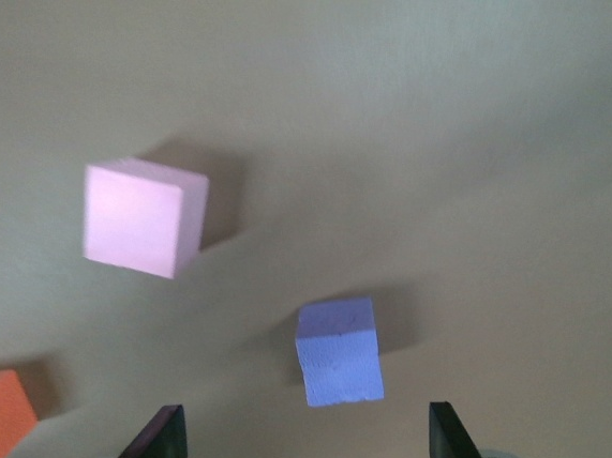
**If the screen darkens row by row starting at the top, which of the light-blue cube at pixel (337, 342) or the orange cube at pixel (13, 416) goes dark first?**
the light-blue cube

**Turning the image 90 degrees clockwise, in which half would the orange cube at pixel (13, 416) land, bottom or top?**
top

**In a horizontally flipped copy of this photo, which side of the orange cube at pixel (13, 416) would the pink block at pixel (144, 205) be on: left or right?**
left

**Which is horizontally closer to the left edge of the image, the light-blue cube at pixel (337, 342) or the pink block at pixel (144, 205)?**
the pink block

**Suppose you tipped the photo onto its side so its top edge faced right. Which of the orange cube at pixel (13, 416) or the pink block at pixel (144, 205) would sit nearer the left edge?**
the orange cube

